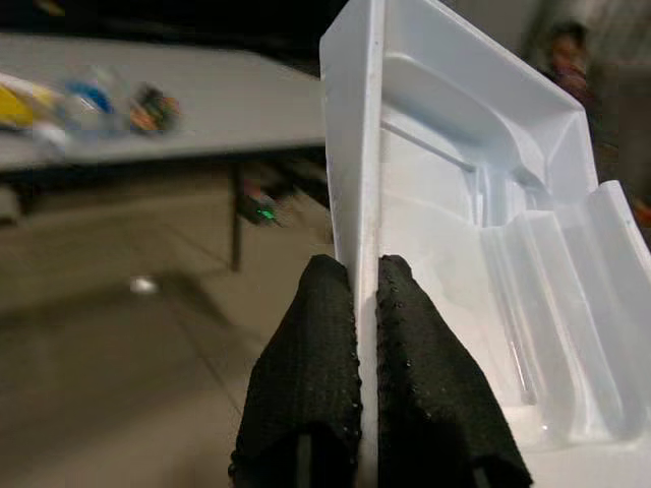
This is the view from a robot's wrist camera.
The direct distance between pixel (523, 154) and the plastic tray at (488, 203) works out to 3.0 centimetres.
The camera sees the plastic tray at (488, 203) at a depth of 18.1 centimetres.
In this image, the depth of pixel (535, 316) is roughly 15.8 centimetres.
